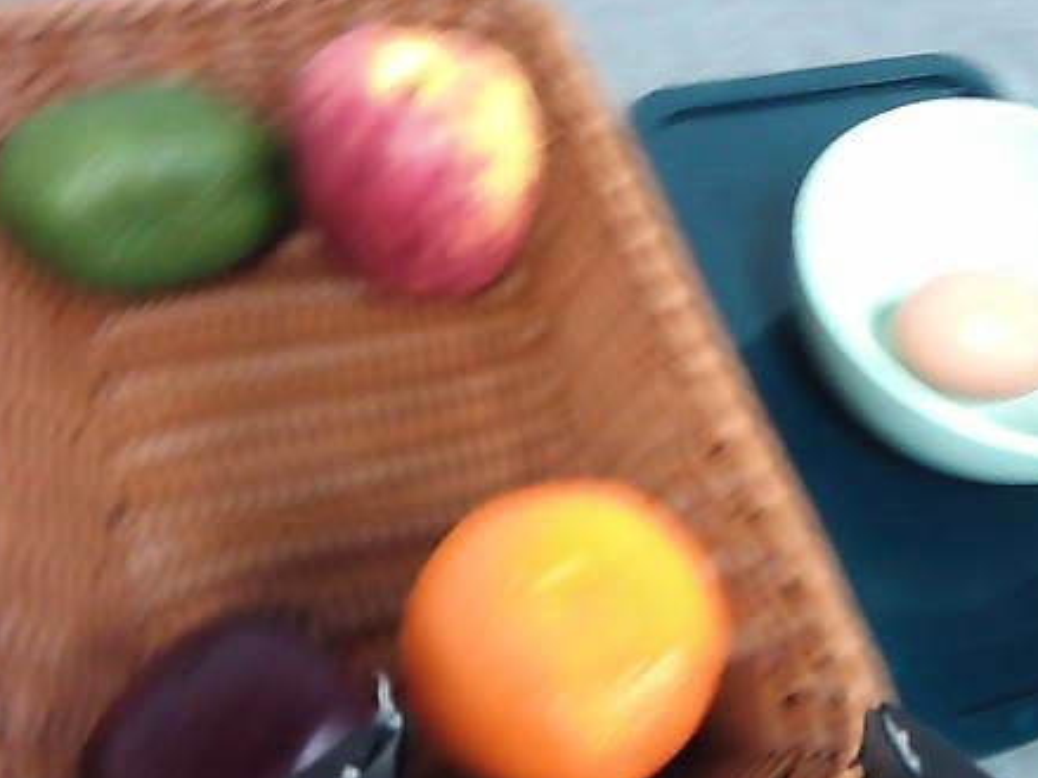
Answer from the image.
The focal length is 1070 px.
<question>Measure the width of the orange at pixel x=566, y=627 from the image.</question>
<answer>3.1in</answer>
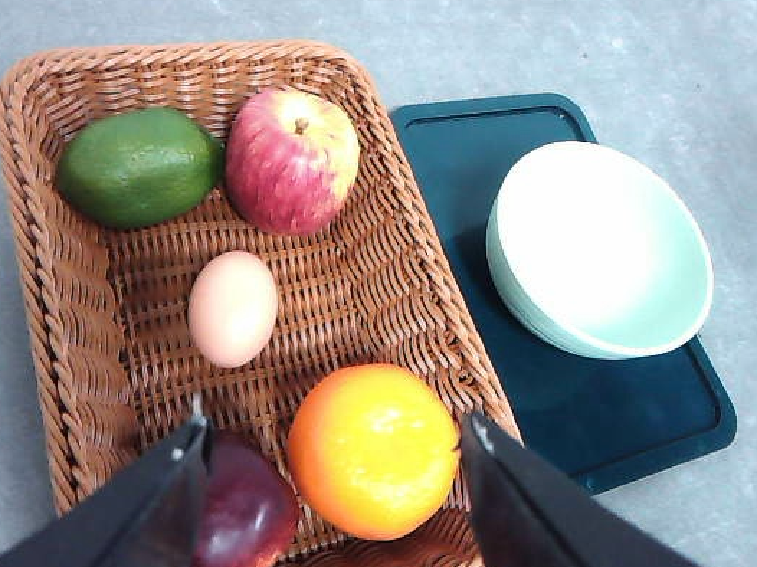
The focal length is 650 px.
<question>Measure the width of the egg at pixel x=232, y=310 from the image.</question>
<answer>1.7in</answer>
